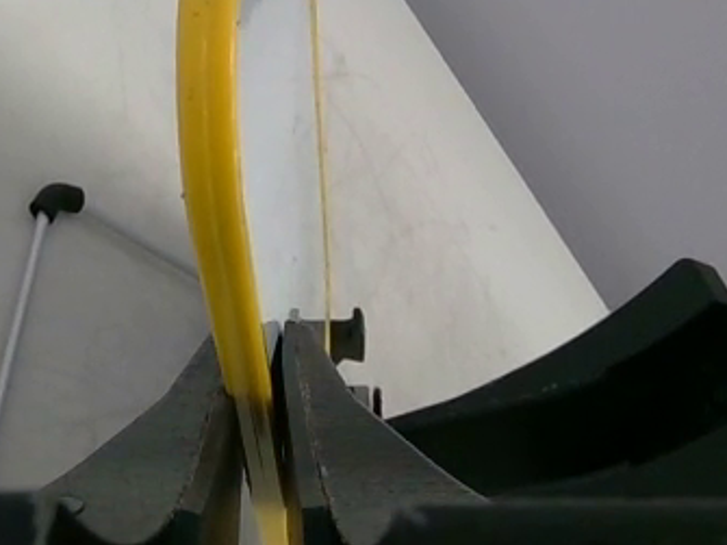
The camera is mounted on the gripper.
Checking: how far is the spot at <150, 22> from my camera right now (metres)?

0.447m

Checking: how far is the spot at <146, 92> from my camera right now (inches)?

16.5in

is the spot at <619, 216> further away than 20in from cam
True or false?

true

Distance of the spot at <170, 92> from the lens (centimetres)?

43.5cm

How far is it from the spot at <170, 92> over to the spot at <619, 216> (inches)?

21.2in

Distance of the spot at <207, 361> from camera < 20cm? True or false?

true

